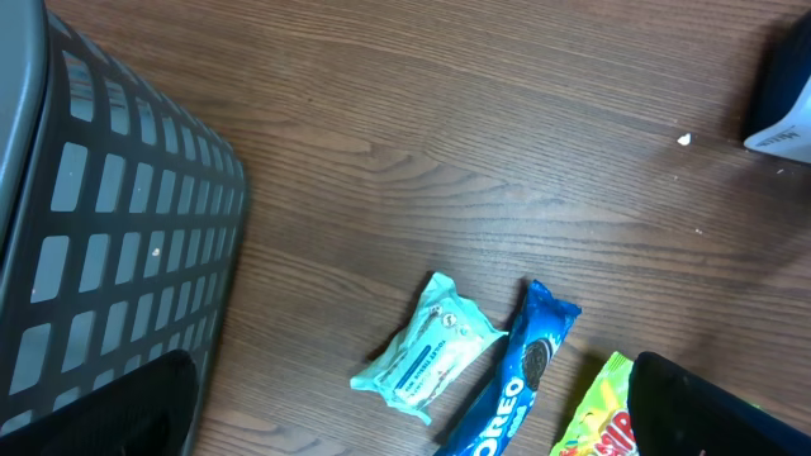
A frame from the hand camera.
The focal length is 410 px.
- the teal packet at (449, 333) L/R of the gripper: Right
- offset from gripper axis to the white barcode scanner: Right 295 mm, up 6 mm
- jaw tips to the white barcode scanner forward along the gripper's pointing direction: 259 mm
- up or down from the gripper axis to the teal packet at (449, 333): Down
